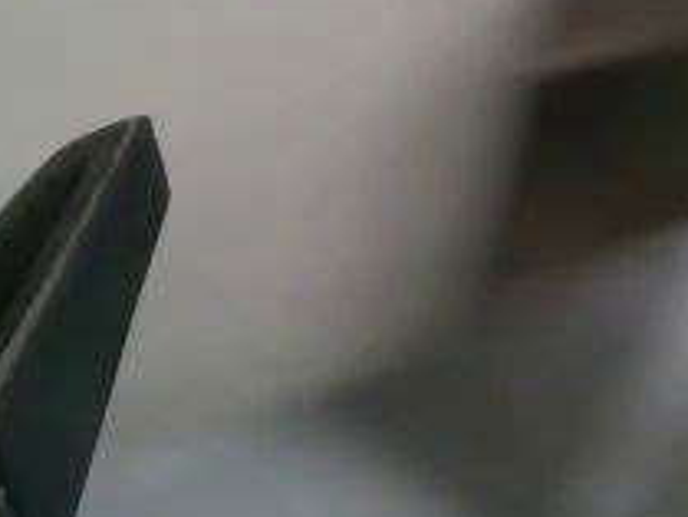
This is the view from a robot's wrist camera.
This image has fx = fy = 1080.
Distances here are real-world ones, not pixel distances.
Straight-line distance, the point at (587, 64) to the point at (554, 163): 92 mm.
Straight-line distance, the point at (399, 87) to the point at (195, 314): 194 mm.
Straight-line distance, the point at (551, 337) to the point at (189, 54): 595 mm.
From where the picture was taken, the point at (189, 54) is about 455 mm away.
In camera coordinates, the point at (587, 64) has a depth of 574 mm.
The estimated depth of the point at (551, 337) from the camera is 969 mm.
